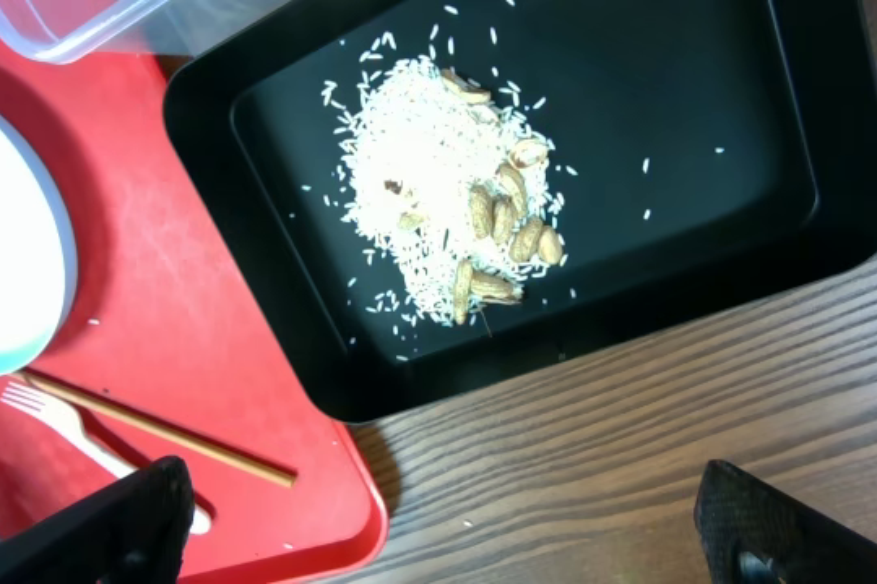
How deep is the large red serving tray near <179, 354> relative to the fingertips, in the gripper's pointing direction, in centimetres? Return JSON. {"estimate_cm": 20.5}
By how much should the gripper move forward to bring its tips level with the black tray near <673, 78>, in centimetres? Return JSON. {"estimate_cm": 18.0}
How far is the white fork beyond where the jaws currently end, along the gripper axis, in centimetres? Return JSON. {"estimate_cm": 21.3}
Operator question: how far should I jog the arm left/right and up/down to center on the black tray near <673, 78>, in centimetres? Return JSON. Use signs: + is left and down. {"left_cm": -10.1, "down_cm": -6.0}
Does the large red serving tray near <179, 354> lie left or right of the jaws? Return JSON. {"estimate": "left"}
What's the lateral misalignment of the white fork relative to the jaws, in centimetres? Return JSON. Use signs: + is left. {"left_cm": 27.6}
